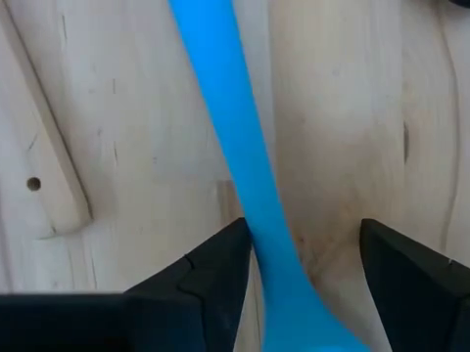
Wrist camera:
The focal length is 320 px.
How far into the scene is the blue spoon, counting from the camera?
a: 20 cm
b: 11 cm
b
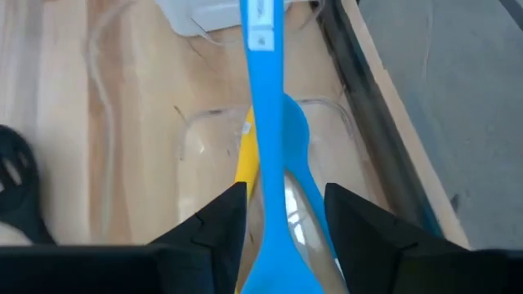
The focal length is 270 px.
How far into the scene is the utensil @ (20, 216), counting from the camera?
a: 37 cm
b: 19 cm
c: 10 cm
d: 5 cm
b
